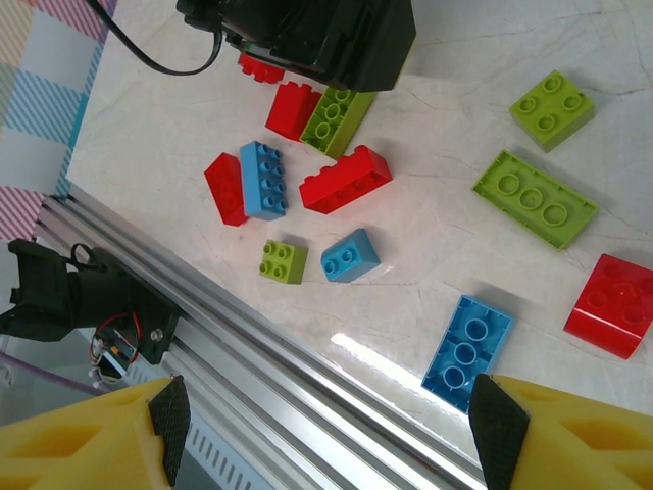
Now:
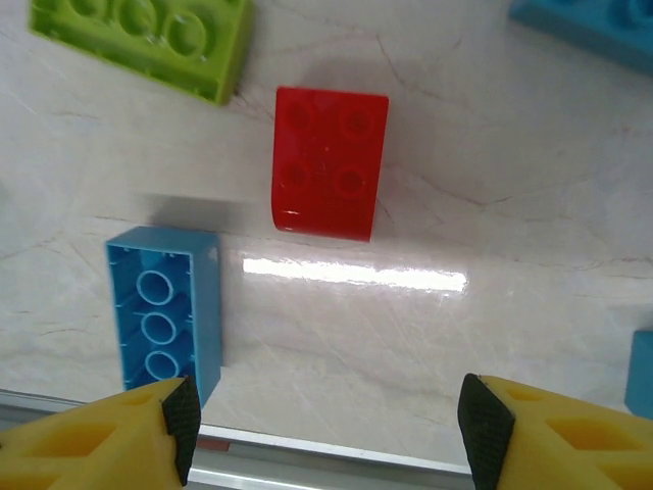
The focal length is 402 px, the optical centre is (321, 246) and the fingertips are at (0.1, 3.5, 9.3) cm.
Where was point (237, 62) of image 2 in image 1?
[576, 234]
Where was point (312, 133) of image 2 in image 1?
[618, 282]
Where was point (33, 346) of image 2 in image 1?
[358, 339]
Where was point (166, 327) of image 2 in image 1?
[470, 354]
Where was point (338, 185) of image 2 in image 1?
[624, 314]
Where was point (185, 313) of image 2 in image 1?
[487, 351]
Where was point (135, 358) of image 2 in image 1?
[437, 366]
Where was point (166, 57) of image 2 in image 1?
[536, 220]
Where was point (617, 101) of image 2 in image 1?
out of view
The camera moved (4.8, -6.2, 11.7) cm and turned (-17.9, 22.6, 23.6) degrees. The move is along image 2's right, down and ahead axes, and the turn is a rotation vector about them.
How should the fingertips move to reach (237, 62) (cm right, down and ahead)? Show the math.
In image 1: (576, 234)
Lens distortion: small
Corrected for the turn = (576, 234) rotated by (17.9, -22.6, -23.6) degrees = (357, 49)
Parallax in x = 357 - 237 = 120 px
Pixels from centre = 357 - 321 = 36 px
Depth = (focal length * move right - pixels from centre * move ahead) / parallax = (402 * 4.8 - 36 * 11.7) / 120 = (1929.6 - 421.2) / 120 = 1508.4 / 120 = 12.6 cm
Right of the camera = (x - centre x) * depth / focal length = (237 - 321) * 12.6 / 402 = -2.6 cm
Down from the camera = (y - centre y) * depth / focal length = (62 - 246) * 12.6 / 402 = -5.8 cm
From the fingertips = (right, down, depth) - fingertips = (-2.6, -5.8, 12.6) - (0.1, 3.5, 9.3) = (-2.7, -9.3, 3.3) cm
Between the fingers? no
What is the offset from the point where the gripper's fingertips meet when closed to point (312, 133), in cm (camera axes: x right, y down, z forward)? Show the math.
In image 1: (618, 282)
Lens distortion: small
Corrected for the turn = (618, 282) rotated by (17.9, -22.6, -23.6) degrees = (400, 83)
Parallax in x = 400 - 312 = 88 px
Pixels from centre = 400 - 321 = 79 px
Depth = (focal length * move right - pixels from centre * move ahead) / parallax = (402 * 4.8 - 79 * 11.7) / 88 = (1929.6 - 924.3) / 88 = 1005.3 / 88 = 11.4 cm
Right of the camera = (x - centre x) * depth / focal length = (312 - 321) * 11.4 / 402 = -0.3 cm
Down from the camera = (y - centre y) * depth / focal length = (133 - 246) * 11.4 / 402 = -3.2 cm
From the fingertips = (right, down, depth) - fingertips = (-0.3, -3.2, 11.4) - (0.1, 3.5, 9.3) = (-0.4, -6.7, 2.1) cm
Between the fingers? no
